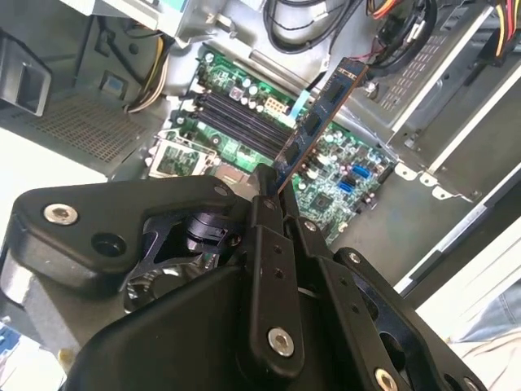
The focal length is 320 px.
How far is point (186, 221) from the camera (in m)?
0.102
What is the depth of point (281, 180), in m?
0.147
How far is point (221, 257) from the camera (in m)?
0.111
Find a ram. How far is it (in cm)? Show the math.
Position in the image: (329, 103)
Endpoints: (278, 171), (358, 61)
Span in pixels = √((358 - 278)² + (171 - 61)²) = 136 px
True span ≈ 5.8 cm
Depth = focal length × true span / span in pixels = 320 × 5.8 / 136 = 13.6 cm
